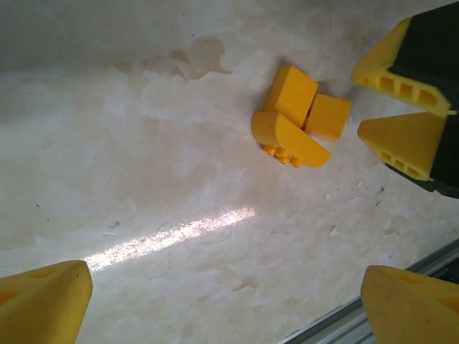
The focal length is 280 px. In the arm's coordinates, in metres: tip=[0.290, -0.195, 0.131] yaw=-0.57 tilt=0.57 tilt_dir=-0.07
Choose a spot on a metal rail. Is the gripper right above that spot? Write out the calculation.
Metal rail: at (343, 325)
Where the gripper would land: (143, 195)
Offset right in the picture ≈ 0.229 m
Offset up in the picture ≈ -0.193 m
Picture right, in the arm's axes = (cos(yaw), sin(yaw)) = (cos(-0.57), sin(-0.57)) = (0.842, -0.540)
Picture up, in the arm's axes = (-sin(yaw), cos(yaw)) = (0.540, 0.842)
Move = offset right × picture right + offset up × picture up = 0.229 × (0.842, -0.540) + (-0.193) × (0.540, 0.842) = (0.089, -0.286) m
Target = tip + move = (0.290, -0.195) + (0.089, -0.286) = (0.379, -0.481) m
Length of the move = √(0.089² + (-0.286)²) = 0.300 m
Lined up (within 0.02 m)? 0.300 ≥ 0.02, so no
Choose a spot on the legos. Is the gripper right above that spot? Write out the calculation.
Legos: at (297, 118)
Where the gripper would land: (143, 195)
Offset right in the picture ≈ 0.118 m
Offset up in the picture ≈ 0.053 m
Picture right, in the arm's axes = (cos(yaw), sin(yaw)) = (cos(-0.57), sin(-0.57)) = (0.842, -0.540)
Picture up, in the arm's axes = (-sin(yaw), cos(yaw)) = (0.540, 0.842)
Move = offset right × picture right + offset up × picture up = 0.118 × (0.842, -0.540) + 0.053 × (0.540, 0.842) = (0.128, -0.019) m
Target = tip + move = (0.290, -0.195) + (0.128, -0.019) = (0.418, -0.214) m
Length of the move = √(0.128² + (-0.019)²) = 0.129 m
Lined up (within 0.02 m)? 0.129 ≥ 0.02, so no
